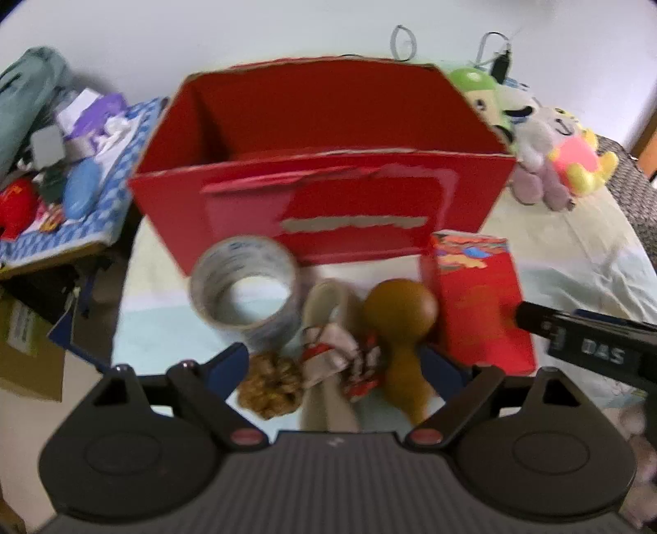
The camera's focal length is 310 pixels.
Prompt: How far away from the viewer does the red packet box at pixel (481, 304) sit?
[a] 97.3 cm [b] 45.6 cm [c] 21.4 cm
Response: [c] 21.4 cm

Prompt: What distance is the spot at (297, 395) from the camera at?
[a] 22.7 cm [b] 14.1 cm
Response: [a] 22.7 cm

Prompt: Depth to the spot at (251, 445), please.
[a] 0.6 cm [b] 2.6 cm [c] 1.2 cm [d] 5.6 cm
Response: [d] 5.6 cm

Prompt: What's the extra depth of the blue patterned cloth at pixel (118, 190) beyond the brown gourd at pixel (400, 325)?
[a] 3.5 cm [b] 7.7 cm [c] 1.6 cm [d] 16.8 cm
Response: [d] 16.8 cm

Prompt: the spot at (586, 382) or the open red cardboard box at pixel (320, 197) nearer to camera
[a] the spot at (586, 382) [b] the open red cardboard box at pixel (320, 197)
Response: [b] the open red cardboard box at pixel (320, 197)

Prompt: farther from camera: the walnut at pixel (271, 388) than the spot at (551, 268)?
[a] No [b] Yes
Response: [a] No

